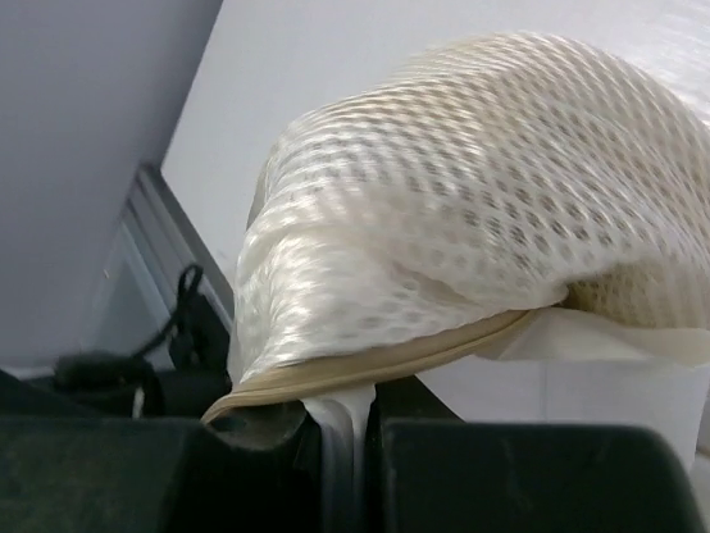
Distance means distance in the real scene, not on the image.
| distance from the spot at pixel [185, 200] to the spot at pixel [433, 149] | 40.6 centimetres |
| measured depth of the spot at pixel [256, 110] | 39.2 centimetres |
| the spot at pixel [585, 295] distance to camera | 12.7 centimetres |
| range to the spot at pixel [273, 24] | 38.4 centimetres |
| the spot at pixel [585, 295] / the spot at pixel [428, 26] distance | 20.6 centimetres |
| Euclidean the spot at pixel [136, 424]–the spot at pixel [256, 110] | 38.5 centimetres |
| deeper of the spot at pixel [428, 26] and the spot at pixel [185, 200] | the spot at pixel [185, 200] |
